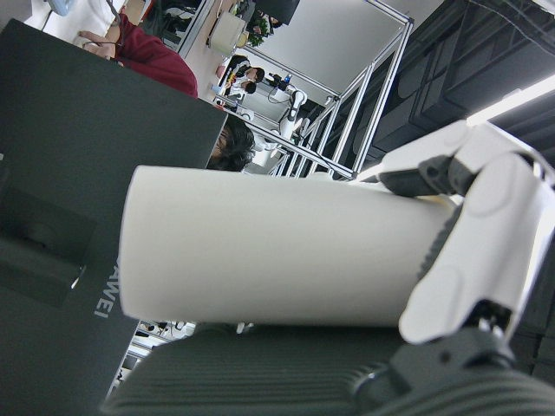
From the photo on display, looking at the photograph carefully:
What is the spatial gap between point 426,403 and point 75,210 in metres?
0.54

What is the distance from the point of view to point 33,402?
20.61 inches

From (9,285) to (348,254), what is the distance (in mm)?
551

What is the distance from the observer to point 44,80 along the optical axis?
1.740ft

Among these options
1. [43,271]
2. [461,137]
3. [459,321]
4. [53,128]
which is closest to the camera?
[459,321]

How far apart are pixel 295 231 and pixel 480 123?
0.06 meters

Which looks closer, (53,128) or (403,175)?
(403,175)

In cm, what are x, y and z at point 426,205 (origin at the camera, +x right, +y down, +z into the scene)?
(4.4, -0.1, 12.1)

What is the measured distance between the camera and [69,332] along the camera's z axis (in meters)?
0.53

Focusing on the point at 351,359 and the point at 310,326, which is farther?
the point at 310,326

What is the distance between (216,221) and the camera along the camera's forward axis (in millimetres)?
108

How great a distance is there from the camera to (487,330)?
0.08 meters

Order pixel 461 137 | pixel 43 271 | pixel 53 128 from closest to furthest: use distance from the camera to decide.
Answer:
pixel 461 137
pixel 43 271
pixel 53 128

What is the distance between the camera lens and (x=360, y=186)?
128 mm

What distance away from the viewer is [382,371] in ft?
0.28

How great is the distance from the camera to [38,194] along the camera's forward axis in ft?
1.71

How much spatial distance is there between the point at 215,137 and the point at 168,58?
877 millimetres

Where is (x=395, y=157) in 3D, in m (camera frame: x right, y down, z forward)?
(0.035, -0.016, 0.121)

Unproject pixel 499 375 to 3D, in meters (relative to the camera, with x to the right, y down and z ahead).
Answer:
(0.039, 0.030, 0.071)

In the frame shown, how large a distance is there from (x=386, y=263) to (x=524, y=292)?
0.114 feet

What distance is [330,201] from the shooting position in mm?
118

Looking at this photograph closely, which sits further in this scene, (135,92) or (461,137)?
(135,92)

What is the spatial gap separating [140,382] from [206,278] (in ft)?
0.10
